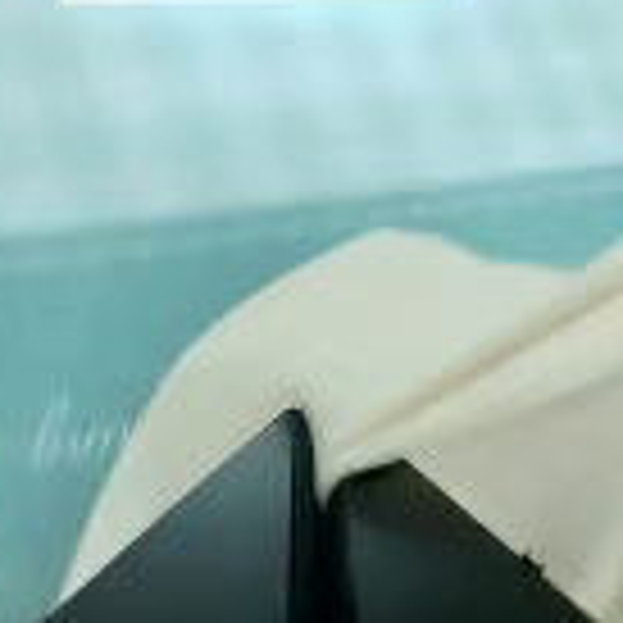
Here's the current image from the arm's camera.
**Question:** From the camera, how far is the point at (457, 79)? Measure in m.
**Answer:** 0.805 meters, roughly.

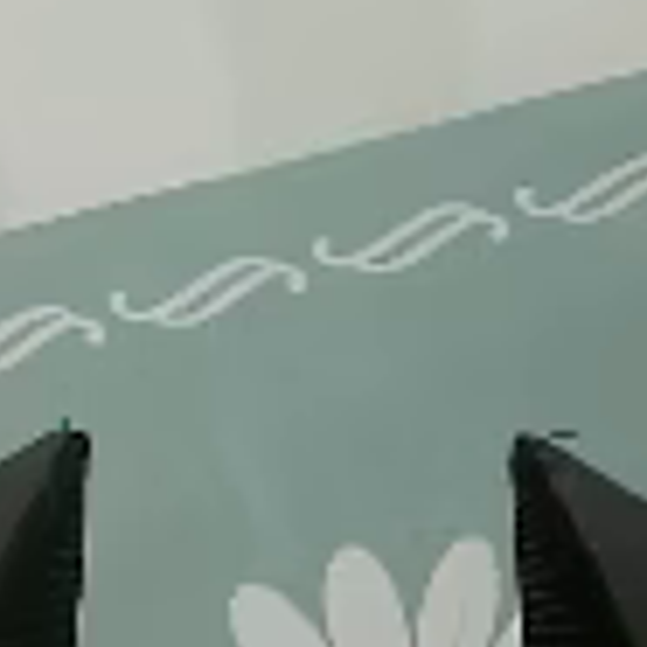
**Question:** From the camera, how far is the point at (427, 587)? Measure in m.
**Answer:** 0.300 meters, roughly.

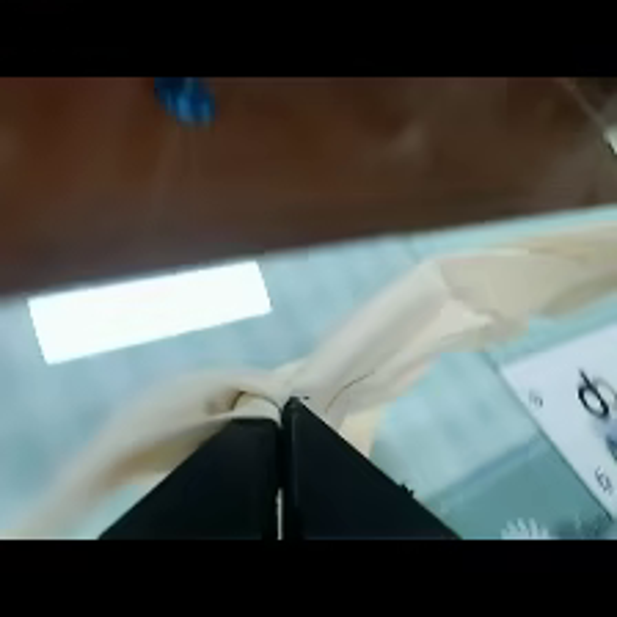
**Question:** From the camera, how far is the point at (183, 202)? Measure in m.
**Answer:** 0.965 meters, roughly.

